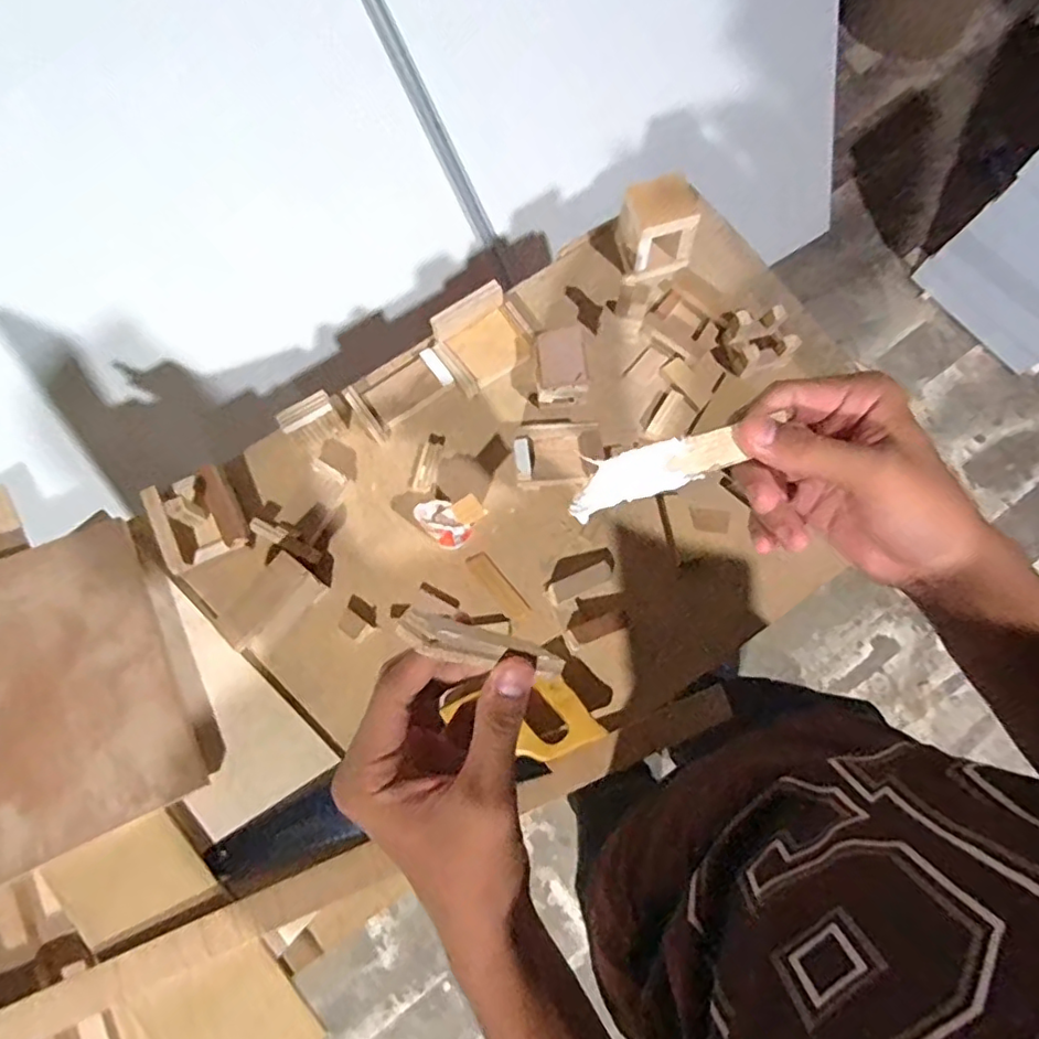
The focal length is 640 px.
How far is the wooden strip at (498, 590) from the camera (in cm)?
74.6
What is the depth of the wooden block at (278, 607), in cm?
69.1
